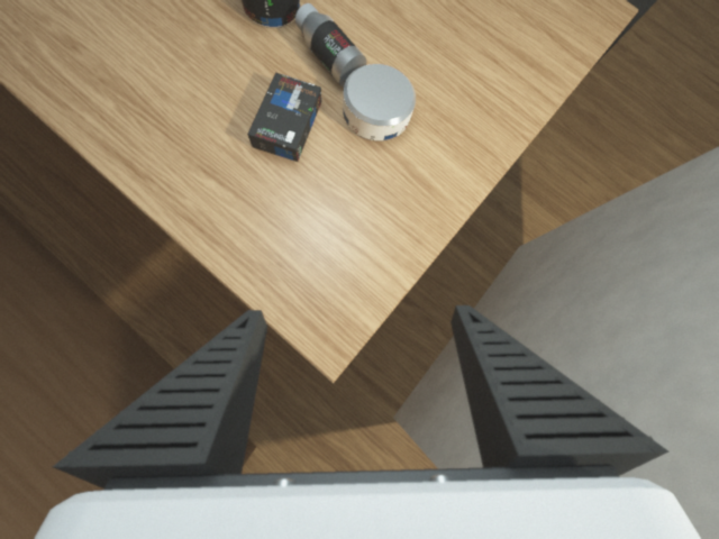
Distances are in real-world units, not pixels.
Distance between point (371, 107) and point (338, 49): 7.9cm
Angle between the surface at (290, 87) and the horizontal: 0 degrees
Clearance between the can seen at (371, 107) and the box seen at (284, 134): 2.6cm
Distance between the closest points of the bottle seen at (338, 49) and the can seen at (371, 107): 0.6cm
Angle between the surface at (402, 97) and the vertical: 90 degrees
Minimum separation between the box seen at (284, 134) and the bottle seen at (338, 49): 2.6cm
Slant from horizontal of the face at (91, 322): 90 degrees
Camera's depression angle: 75 degrees
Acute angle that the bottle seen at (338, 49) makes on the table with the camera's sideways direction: 52 degrees
